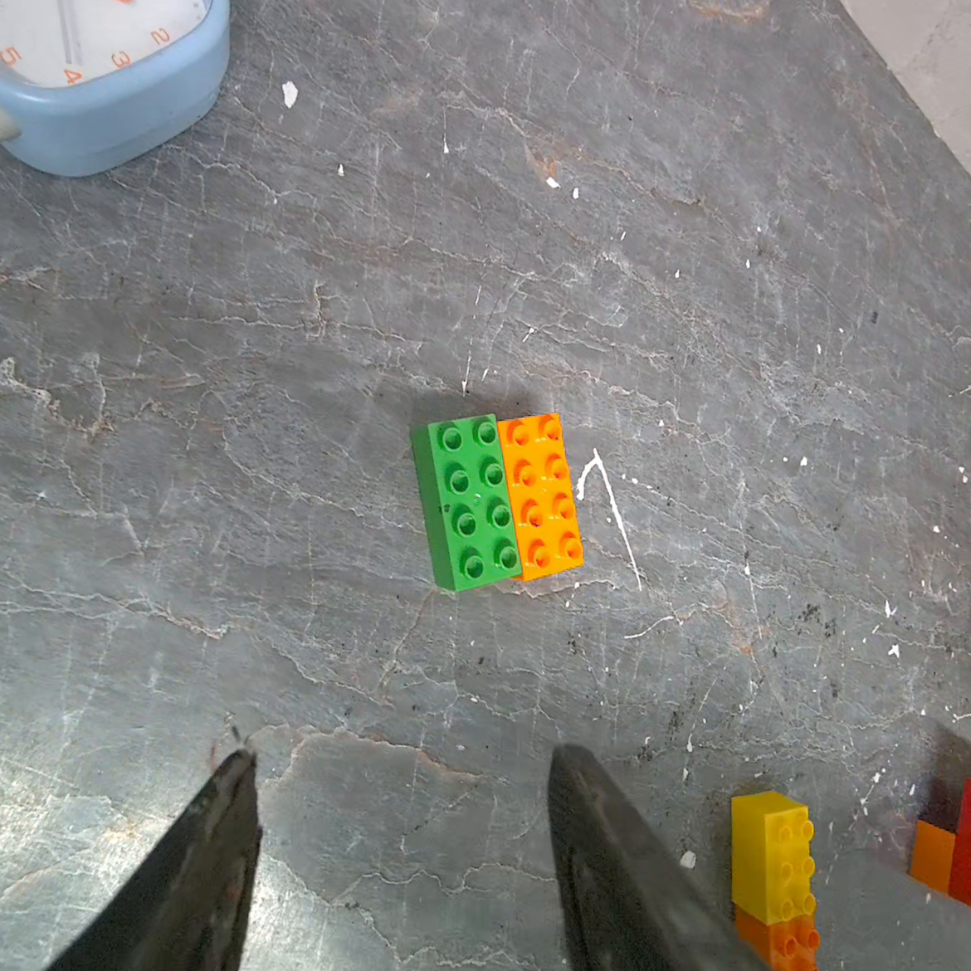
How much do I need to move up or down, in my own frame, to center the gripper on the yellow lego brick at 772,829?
18.1 cm down.

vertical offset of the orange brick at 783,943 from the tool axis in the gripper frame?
22.0 cm down.

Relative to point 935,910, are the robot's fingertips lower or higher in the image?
Higher.

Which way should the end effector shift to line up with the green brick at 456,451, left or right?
Right.

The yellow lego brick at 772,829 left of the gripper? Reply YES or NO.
NO.

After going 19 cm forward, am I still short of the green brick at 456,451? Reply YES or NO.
NO.

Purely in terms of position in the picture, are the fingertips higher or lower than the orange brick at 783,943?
Higher.

